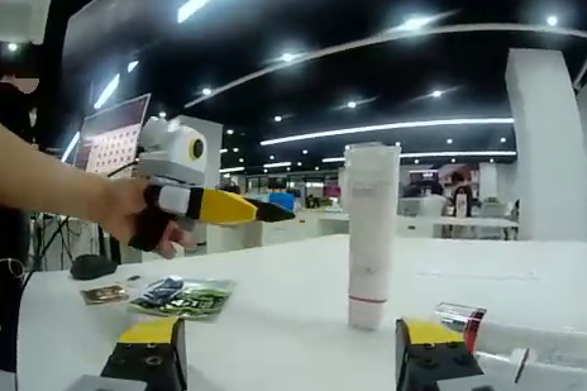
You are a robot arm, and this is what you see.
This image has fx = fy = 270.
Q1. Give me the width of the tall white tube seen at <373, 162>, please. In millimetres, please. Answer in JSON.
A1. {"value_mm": 45}

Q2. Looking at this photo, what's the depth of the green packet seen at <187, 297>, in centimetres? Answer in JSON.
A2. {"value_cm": 32.3}

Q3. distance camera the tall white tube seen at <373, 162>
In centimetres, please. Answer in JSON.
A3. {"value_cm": 25.5}

